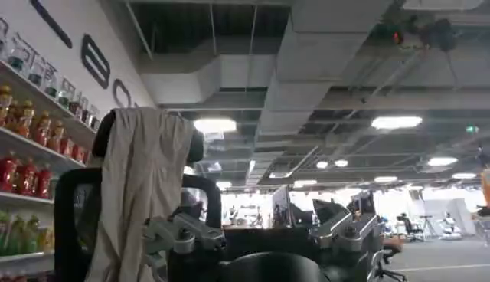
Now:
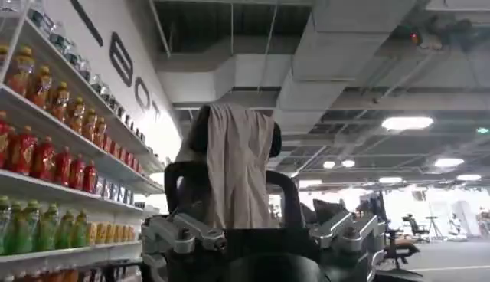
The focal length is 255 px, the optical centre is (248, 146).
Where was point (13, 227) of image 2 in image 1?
out of view
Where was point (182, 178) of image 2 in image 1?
moved
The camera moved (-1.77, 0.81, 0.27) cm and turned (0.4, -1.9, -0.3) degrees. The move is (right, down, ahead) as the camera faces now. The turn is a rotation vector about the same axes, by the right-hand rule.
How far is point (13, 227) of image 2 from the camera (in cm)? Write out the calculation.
Match in image 1: out of view, so can't triangulate
Depth by eye ≈ 64.8 cm
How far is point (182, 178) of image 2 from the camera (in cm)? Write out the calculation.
Match in image 1: it moved, so can't triangulate
Depth by eye ≈ 49.1 cm
